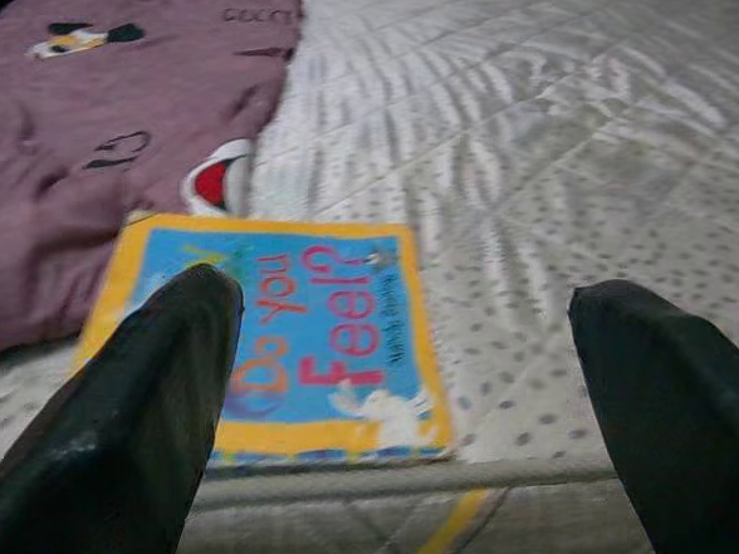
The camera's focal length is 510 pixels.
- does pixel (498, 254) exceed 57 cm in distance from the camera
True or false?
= false
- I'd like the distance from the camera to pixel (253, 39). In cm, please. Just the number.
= 64.5
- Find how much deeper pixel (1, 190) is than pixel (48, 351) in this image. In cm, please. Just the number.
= 4.6
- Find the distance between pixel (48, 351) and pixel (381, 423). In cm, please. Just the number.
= 19.2
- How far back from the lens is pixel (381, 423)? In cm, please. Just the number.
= 25.0
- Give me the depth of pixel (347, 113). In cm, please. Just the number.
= 52.2
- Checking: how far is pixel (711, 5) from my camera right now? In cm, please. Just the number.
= 86.7
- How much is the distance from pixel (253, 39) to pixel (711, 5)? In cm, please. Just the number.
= 77.5
